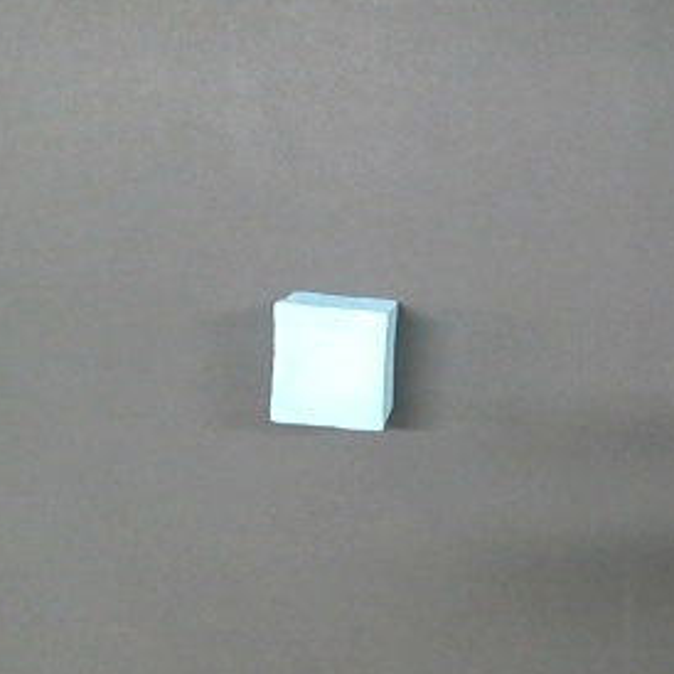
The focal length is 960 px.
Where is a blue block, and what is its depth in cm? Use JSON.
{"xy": [333, 375], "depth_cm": 48.6}
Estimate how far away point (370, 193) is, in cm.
52.3
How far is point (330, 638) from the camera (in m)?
0.587
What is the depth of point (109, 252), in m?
0.532
